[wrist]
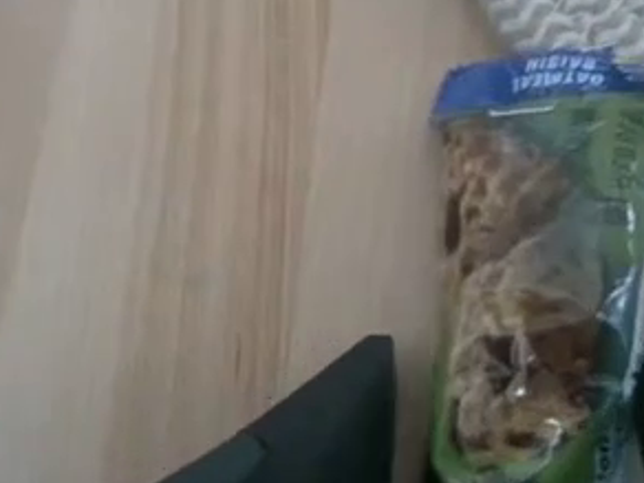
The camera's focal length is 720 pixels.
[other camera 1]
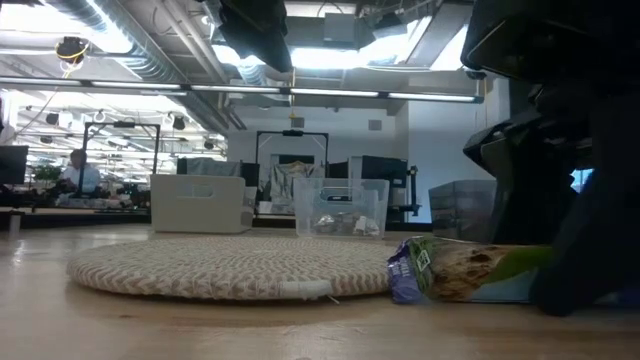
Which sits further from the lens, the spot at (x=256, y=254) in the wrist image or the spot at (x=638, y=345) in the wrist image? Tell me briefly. The spot at (x=256, y=254) in the wrist image is deeper.
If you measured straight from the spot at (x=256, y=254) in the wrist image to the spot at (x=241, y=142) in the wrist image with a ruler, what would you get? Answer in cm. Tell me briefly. 1.8 centimeters or so.
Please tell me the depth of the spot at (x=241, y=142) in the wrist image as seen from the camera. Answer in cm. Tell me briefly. Close to 11.3 centimeters.
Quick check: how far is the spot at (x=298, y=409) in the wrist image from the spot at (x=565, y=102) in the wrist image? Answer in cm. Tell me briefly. 5.0 centimeters or so.
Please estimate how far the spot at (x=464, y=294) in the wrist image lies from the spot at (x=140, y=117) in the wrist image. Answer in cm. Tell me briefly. Looks like 5.9 centimeters.
